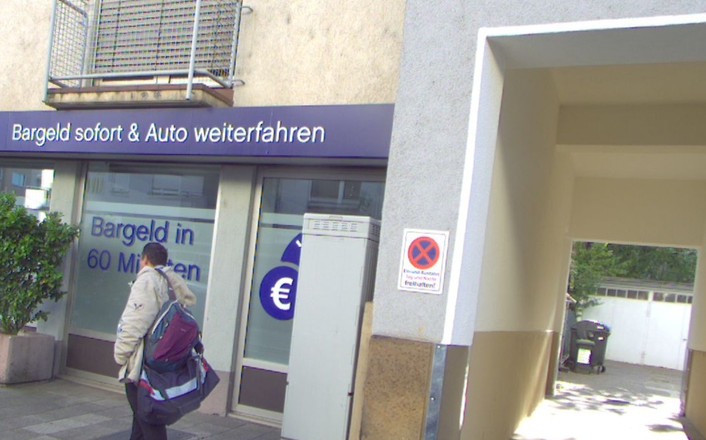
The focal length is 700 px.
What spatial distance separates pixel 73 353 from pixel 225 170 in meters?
2.71

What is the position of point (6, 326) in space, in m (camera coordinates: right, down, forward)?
(-3.66, 1.06, 6.85)

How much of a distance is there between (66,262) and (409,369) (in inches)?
182

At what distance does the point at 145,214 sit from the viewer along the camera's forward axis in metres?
7.34

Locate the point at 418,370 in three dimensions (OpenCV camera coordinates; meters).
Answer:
(0.42, 0.95, 4.62)

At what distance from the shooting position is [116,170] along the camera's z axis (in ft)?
28.1

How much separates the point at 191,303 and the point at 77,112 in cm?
348

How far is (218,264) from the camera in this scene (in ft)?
22.5

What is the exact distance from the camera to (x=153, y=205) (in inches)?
355

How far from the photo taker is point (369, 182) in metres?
6.54

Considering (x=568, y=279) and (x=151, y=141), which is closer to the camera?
(x=151, y=141)

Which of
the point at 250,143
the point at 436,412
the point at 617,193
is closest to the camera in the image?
the point at 436,412

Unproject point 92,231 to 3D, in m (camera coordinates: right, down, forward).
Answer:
(-2.93, 0.11, 7.55)

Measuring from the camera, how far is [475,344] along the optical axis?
5.06 m

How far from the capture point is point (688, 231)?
13.8m

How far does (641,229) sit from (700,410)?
349 cm

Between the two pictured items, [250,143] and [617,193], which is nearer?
[250,143]

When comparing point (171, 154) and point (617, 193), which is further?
point (617, 193)

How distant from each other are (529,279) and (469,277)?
12.9 feet

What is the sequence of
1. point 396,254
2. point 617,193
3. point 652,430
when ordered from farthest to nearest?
point 617,193, point 652,430, point 396,254

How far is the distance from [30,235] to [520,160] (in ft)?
16.1

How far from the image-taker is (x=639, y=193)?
14.2 metres

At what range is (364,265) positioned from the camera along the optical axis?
494 centimetres
